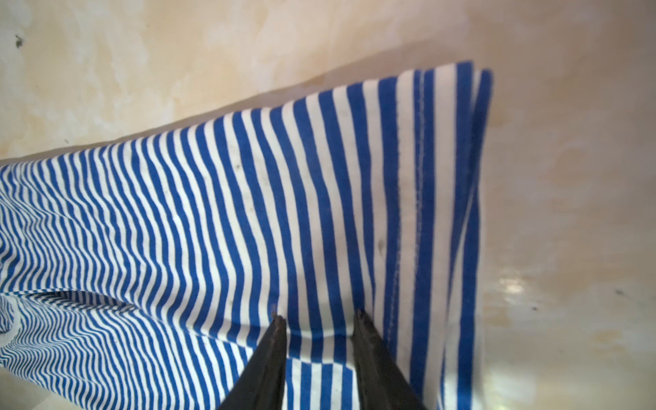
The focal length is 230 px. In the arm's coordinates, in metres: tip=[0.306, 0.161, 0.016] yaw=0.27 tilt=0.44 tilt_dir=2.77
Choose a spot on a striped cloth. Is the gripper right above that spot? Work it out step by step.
Striped cloth: at (304, 209)
Spot straight below the gripper: (324, 327)
Gap right in the picture: about -0.010 m
Gap up in the picture: about 0.046 m
Picture right, in the arm's axes = (cos(yaw), sin(yaw)) = (cos(0.27), sin(0.27)) = (0.964, 0.267)
Picture up, in the arm's axes = (-sin(yaw), cos(yaw)) = (-0.267, 0.964)
Move = gap right * picture right + gap up * picture up = -0.010 * (0.964, 0.267) + 0.046 * (-0.267, 0.964) = (-0.022, 0.042) m
New position = tip + move = (0.306, 0.161) + (-0.022, 0.042) = (0.284, 0.203) m
Length of the move = sqrt((-0.022)^2 + 0.042^2) = 0.047 m
Lined up (within 0.02 m)? 0.047 >= 0.02, so no
